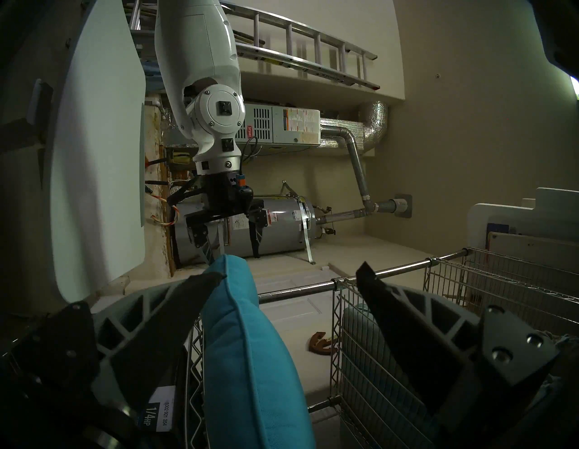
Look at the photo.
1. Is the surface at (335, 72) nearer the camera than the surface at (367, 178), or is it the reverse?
surface at (335, 72)
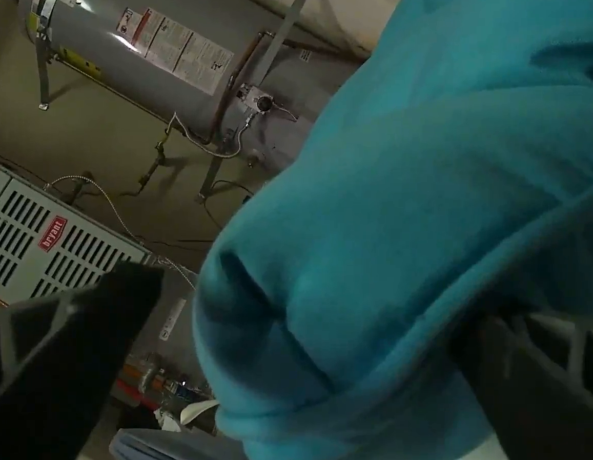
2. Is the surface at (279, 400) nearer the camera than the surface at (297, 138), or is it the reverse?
surface at (279, 400)
